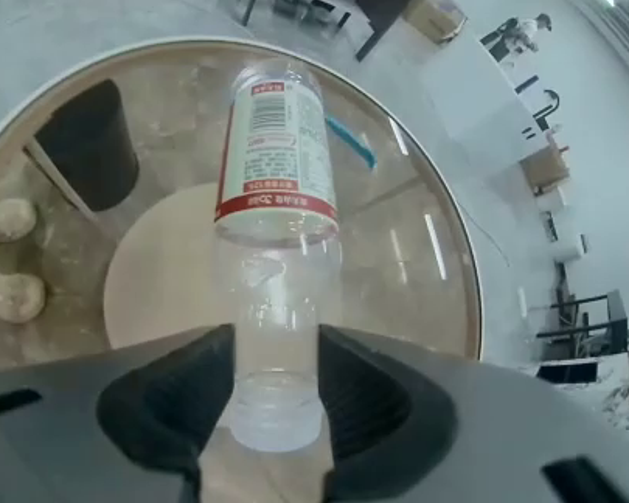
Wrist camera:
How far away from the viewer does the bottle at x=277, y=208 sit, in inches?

3.8 in.

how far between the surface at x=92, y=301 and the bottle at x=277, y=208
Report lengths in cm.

58.1 cm.

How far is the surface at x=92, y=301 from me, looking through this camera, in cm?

39.2 cm.

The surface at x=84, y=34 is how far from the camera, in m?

0.379 m.

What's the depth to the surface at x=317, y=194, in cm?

10.5 cm.

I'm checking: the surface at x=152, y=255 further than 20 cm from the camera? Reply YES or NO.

YES.

